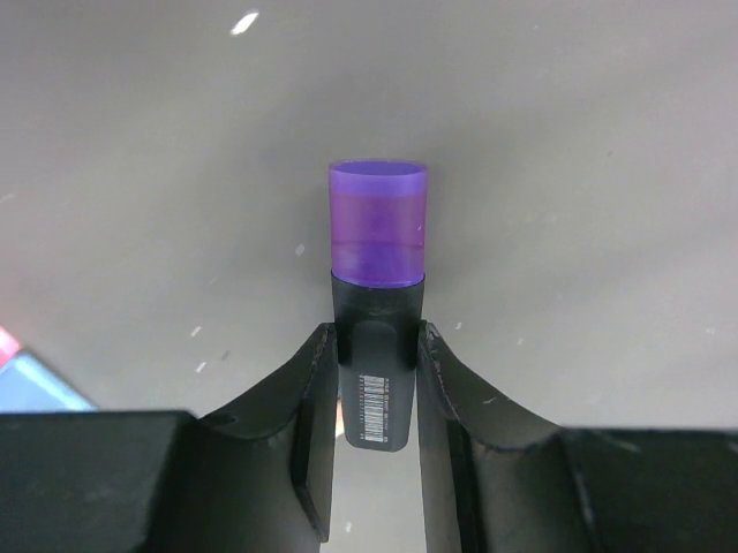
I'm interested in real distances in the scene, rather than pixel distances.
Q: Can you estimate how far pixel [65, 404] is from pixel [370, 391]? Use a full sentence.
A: In the real scene, pixel [370, 391] and pixel [65, 404] are separated by 18 cm, point to point.
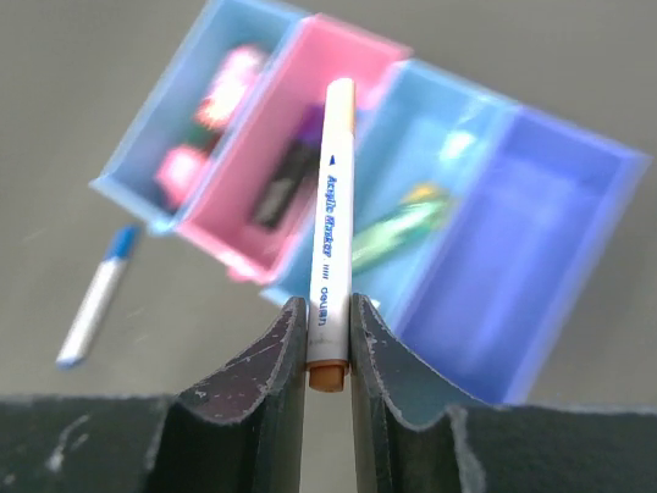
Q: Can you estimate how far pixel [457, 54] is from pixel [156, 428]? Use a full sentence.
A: In the real scene, pixel [156, 428] and pixel [457, 54] are separated by 38 cm, point to point.
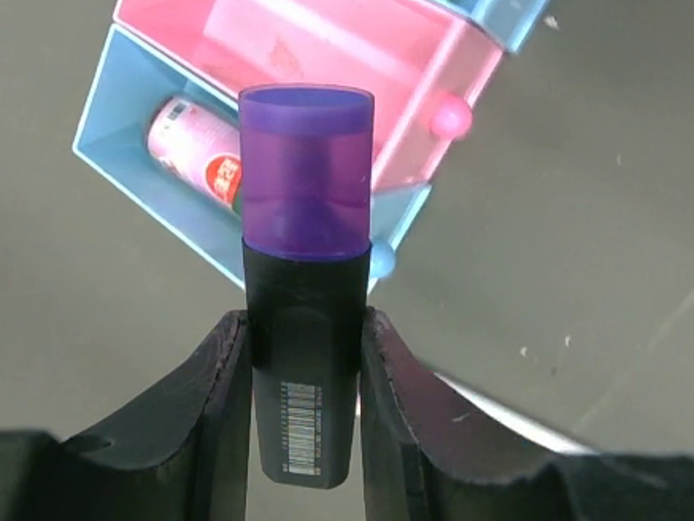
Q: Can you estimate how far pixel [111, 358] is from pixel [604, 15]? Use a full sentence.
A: In the real scene, pixel [604, 15] and pixel [111, 358] are separated by 37 cm, point to point.
